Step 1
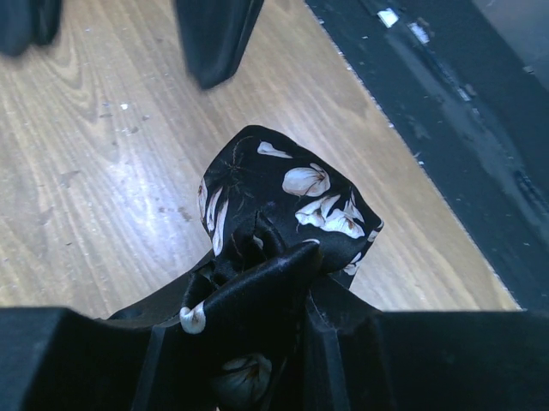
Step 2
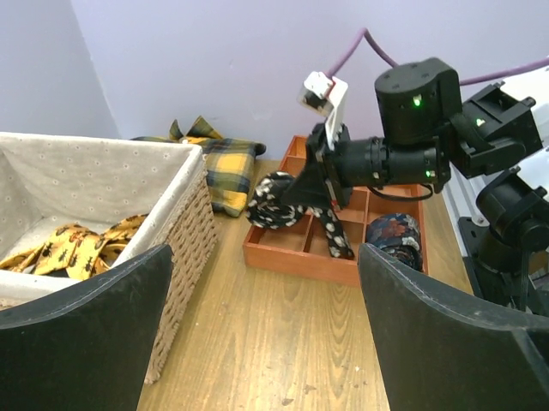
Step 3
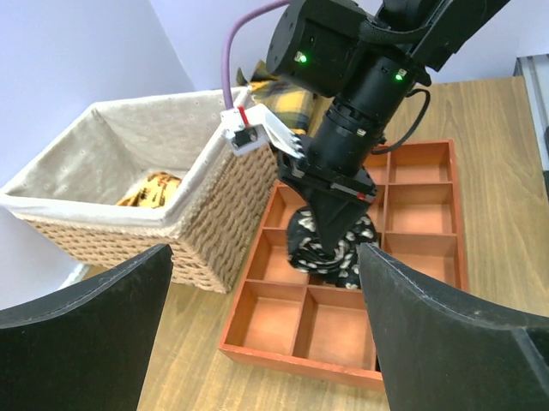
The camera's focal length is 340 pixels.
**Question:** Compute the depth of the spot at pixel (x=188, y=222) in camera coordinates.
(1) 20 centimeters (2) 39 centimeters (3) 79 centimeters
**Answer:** 2

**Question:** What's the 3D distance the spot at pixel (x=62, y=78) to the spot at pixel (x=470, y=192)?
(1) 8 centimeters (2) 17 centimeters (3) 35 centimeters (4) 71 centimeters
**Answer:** 4

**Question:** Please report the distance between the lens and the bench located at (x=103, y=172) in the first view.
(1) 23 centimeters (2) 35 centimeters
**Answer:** 1

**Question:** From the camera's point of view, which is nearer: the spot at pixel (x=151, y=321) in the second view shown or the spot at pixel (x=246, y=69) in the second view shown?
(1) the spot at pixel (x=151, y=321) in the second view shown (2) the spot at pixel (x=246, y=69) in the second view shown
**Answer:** 1

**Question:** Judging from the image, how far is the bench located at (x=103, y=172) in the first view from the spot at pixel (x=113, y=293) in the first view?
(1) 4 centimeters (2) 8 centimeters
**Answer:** 2

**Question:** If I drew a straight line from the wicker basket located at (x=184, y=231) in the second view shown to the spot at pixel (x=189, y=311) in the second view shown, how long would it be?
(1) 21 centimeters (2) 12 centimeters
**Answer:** 2

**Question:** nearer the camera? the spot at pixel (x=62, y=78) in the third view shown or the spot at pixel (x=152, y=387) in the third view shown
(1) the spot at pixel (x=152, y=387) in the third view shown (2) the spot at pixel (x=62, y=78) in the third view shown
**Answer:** 1

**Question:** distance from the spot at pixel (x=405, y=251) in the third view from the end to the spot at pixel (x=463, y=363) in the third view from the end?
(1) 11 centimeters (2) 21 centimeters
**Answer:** 2

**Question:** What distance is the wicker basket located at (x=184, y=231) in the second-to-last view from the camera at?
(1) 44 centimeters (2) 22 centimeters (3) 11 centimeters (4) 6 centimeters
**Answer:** 1

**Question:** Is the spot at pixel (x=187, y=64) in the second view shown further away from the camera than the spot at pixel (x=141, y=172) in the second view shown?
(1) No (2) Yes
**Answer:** 2

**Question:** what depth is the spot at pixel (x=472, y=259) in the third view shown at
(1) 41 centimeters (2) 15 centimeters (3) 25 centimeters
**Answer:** 1

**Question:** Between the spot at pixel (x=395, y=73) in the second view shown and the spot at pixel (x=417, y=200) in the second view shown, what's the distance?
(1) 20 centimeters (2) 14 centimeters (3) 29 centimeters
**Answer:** 3

